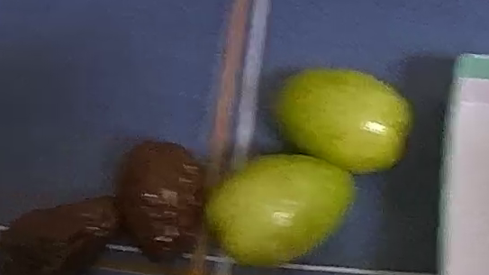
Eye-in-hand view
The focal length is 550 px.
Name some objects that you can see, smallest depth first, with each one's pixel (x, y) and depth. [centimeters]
- green fruit: [276, 209], 18.3 cm
- dark brown date: [160, 184], 19.1 cm
- green fruit: [354, 121], 19.6 cm

